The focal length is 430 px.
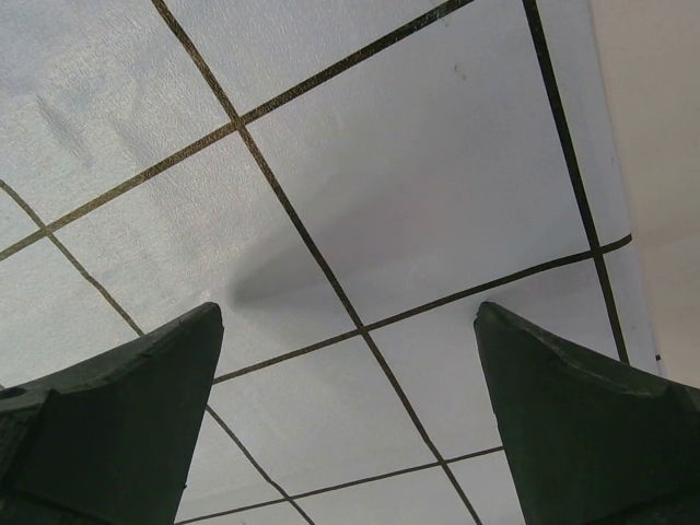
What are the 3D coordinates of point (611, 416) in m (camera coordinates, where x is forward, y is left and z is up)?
(0.073, -0.044, -0.026)

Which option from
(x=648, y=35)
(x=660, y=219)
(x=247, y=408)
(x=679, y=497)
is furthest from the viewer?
(x=247, y=408)

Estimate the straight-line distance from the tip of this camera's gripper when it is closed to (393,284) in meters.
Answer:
0.018

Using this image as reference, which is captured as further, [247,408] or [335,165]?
[247,408]

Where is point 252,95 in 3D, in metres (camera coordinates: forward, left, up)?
(0.123, 0.029, 0.048)

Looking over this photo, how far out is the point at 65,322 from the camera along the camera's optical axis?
170 mm

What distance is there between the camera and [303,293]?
0.155 metres

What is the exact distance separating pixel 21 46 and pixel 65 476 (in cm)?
12.0

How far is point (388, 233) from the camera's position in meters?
0.141

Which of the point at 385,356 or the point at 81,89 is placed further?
the point at 385,356

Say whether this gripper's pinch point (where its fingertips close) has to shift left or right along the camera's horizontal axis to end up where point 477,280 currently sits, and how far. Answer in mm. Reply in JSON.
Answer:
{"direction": "right", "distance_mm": 45}

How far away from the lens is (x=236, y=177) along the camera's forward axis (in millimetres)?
135

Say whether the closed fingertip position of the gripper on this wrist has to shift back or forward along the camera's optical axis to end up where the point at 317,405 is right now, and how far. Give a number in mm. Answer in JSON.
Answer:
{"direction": "forward", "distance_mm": 34}

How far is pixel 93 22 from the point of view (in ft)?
0.381

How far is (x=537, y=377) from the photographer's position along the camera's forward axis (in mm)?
101

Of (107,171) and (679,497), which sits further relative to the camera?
(107,171)

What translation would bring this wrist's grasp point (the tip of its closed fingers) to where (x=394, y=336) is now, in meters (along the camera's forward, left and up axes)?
(0.012, -0.017, -0.011)

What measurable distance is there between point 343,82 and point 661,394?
10.3 cm

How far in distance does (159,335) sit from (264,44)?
83 mm

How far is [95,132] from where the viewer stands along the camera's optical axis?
131 mm

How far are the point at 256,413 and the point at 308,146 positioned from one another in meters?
0.122

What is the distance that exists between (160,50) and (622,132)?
13.3cm

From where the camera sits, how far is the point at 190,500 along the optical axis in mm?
225

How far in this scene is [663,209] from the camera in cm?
13.1

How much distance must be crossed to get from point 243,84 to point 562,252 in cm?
11.3

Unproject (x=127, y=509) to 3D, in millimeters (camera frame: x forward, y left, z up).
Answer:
(86, 46, -50)

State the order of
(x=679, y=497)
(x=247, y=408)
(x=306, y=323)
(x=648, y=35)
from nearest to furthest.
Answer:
(x=679, y=497) < (x=648, y=35) < (x=306, y=323) < (x=247, y=408)
